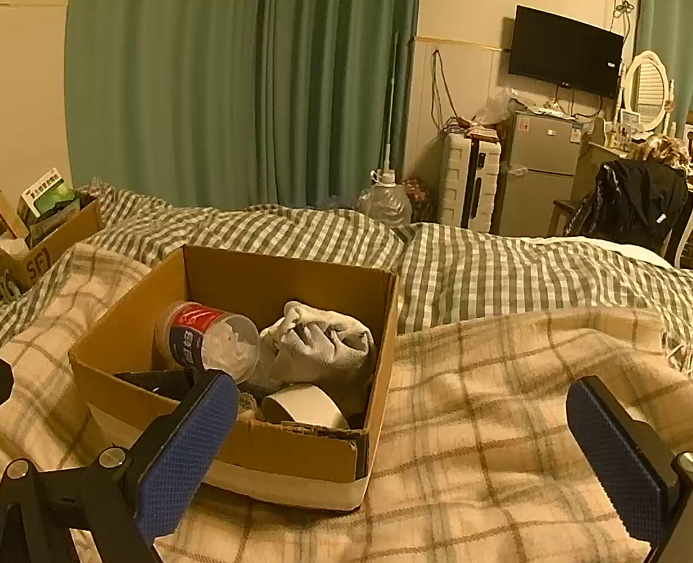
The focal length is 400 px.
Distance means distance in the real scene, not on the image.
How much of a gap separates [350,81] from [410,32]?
18.31 inches

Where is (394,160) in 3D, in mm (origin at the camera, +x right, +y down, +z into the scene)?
(283, -728, 2306)

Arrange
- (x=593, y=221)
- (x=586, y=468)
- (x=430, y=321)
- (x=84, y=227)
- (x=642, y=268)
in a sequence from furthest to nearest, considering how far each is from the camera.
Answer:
(x=593, y=221) → (x=84, y=227) → (x=642, y=268) → (x=430, y=321) → (x=586, y=468)

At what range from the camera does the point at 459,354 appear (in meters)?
0.368

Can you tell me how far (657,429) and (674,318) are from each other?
0.854 feet

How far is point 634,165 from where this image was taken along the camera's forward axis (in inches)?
44.39

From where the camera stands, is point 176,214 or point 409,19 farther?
point 409,19

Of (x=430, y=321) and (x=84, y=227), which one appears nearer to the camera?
(x=430, y=321)

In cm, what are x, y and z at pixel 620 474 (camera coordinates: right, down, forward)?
(5.8, 4.5, 6.5)

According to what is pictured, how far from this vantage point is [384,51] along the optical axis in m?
2.030

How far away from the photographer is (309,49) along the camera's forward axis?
2.059 m

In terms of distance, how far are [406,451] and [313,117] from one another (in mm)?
2282

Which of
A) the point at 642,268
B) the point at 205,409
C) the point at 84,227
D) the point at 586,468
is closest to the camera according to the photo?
the point at 205,409

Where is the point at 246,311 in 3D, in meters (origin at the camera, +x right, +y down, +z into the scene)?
(-0.101, 0.031, 0.391)

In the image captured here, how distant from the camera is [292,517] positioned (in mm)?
246

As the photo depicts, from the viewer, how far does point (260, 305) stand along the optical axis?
15.14 inches

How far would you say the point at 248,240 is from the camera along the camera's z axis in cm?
52.4

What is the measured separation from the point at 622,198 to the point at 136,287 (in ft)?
4.789

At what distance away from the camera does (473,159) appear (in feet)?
5.945

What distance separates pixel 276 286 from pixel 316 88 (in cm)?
213.5

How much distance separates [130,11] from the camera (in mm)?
898

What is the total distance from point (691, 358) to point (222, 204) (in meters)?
2.012

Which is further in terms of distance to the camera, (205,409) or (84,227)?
(84,227)
